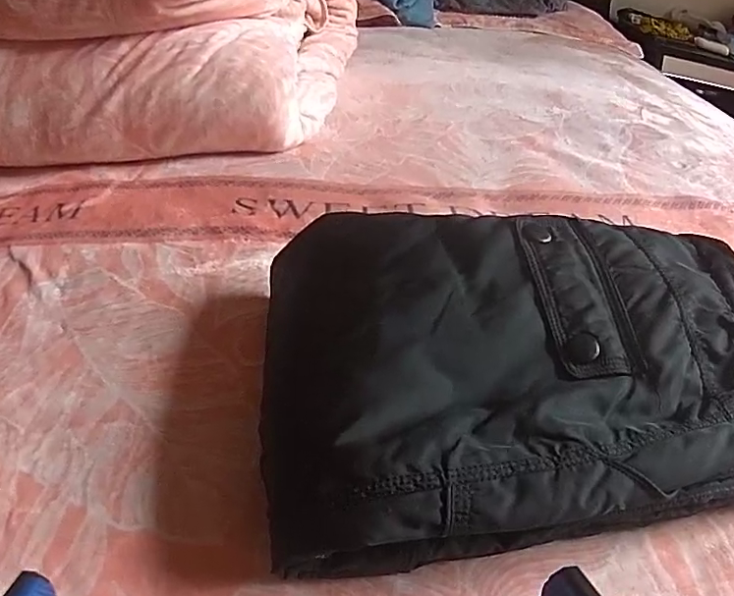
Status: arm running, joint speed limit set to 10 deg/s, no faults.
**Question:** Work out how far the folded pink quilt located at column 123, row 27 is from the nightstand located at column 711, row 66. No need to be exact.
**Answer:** around 170 centimetres

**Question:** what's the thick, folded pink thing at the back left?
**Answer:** It's a folded quilt or blanket.

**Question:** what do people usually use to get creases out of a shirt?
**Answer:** An iron

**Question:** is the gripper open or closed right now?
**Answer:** The gripper is open, with its two tips well apart.

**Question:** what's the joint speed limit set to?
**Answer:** The joint speed limit is set to 10 deg/s.

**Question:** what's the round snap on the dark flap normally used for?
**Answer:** It's used to fasten the flap shut.

